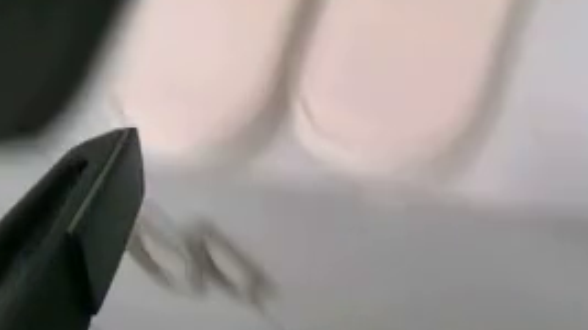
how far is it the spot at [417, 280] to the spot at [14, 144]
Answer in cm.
22.4 centimeters.

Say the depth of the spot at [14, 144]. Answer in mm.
351 millimeters.

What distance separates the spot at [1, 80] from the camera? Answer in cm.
34.6 centimeters.

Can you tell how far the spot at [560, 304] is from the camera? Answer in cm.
37.9 centimeters.

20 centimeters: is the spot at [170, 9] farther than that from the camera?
Yes.

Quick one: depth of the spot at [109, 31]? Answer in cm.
35.6 centimeters.

